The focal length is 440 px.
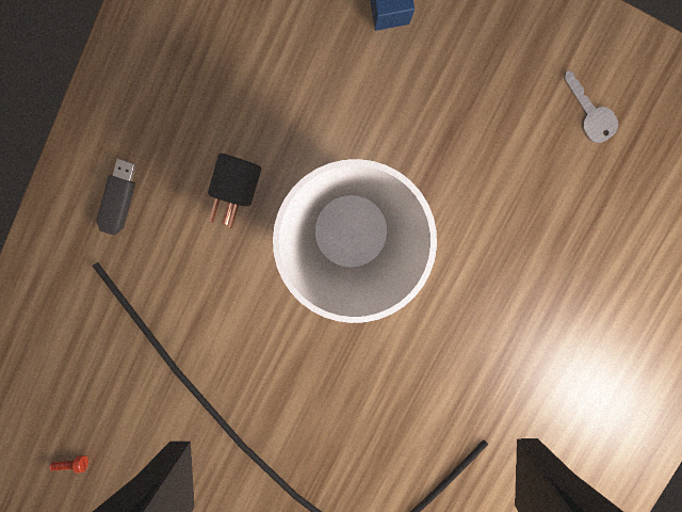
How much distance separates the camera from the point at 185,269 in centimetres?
30.8

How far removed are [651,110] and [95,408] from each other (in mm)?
444

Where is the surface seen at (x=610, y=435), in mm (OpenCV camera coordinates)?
(198, 132, 322)

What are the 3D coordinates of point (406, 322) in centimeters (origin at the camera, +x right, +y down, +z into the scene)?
(4.7, 4.8, 31.2)

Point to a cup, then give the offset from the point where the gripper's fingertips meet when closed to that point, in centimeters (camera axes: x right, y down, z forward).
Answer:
(355,240), offset (0.7, -7.2, 17.9)

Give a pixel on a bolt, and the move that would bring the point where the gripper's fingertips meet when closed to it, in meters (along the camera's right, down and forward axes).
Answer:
(74, 465), offset (-0.195, 0.090, 0.191)

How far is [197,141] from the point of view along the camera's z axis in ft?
0.978

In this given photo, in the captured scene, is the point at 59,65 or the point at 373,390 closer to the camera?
the point at 373,390

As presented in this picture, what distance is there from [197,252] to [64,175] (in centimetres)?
10.5

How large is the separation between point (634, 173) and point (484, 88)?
0.119m

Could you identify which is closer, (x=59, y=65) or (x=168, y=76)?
(x=168, y=76)

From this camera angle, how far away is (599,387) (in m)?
0.317

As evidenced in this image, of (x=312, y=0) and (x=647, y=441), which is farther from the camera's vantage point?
(x=647, y=441)

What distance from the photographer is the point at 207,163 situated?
30.0 cm

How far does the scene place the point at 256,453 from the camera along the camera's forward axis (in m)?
0.324

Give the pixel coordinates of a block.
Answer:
(391,13)

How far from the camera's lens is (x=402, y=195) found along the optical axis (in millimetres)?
227

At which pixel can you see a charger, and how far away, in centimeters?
[232,186], 26.7 centimeters

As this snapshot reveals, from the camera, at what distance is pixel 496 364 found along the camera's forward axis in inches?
12.43

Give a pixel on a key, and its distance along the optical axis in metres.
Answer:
(594, 115), 0.292 metres

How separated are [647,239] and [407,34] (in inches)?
8.57

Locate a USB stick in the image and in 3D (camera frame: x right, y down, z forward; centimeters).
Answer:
[116,197], at (-15.0, -3.9, 29.2)

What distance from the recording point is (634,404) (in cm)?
31.9
